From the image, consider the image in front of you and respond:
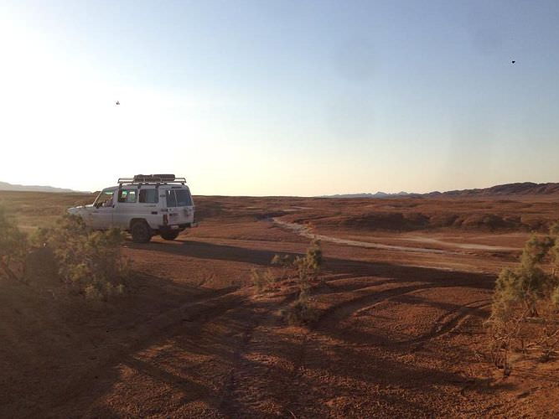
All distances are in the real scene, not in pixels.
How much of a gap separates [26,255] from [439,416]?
9.25 metres

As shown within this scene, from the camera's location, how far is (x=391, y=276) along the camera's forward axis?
44.0 feet

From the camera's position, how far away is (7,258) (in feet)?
33.2

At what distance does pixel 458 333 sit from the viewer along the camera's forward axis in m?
8.34

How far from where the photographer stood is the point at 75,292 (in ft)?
31.5

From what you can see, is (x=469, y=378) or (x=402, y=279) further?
(x=402, y=279)

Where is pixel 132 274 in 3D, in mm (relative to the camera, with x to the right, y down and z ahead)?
(-3897, 1728, 12205)

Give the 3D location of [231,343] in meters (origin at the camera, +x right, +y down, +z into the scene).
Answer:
(-0.81, 2.28, 7.83)

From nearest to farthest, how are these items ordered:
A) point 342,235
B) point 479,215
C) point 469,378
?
point 469,378
point 342,235
point 479,215

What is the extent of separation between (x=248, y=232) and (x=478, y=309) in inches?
766

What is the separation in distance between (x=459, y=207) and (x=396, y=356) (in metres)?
52.8

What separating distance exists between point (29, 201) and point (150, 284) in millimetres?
49772

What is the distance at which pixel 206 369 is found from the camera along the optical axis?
6665mm

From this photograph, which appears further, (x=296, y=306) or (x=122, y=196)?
(x=122, y=196)

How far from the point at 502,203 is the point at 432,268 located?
59602mm

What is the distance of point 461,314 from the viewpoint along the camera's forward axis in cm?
942

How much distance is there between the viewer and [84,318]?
28.6 ft

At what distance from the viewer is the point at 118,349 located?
7410mm

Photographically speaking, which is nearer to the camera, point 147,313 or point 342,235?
point 147,313

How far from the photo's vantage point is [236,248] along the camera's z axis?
1991cm

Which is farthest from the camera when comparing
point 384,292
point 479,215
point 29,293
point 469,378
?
point 479,215

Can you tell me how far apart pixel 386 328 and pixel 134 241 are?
13.5 m

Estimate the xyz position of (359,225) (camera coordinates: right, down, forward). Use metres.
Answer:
(6.09, 1.18, 34.69)
